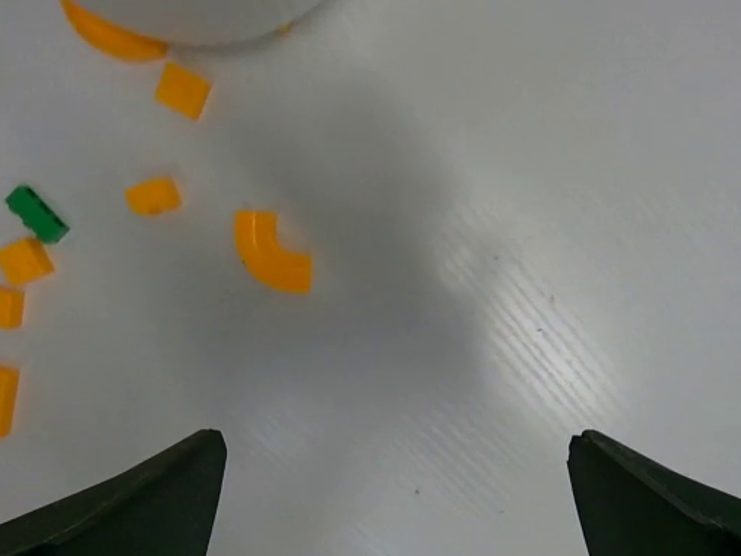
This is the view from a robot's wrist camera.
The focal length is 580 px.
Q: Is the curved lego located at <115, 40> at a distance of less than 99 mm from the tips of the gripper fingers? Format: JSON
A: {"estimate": false}
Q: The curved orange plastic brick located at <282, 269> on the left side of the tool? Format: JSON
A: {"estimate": true}
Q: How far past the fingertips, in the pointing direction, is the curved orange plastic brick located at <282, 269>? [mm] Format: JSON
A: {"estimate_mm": 109}
